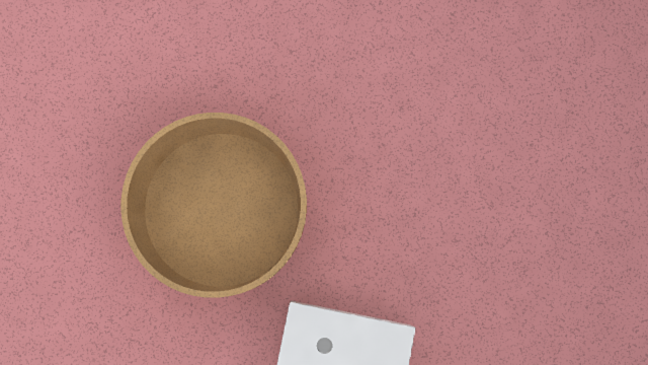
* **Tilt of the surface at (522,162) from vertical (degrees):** 90
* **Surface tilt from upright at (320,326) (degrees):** 90
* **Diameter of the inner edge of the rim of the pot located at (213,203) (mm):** 128
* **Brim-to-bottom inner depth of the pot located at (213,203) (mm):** 49
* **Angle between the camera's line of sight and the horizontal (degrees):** 84
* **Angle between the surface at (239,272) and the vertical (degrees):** 90
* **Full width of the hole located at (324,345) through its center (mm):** 12
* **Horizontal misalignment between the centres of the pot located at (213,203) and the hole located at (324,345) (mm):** 132
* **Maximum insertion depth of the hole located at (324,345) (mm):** 11
